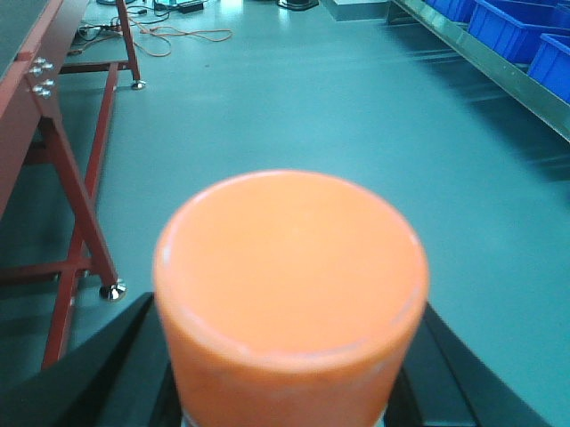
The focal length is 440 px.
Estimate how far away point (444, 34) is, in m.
2.134
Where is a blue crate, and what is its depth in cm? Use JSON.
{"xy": [549, 68], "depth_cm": 164.2}
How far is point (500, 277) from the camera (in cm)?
145.2
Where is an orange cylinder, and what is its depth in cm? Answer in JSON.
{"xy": [291, 275], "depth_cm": 7.9}
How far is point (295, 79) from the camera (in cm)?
235.4
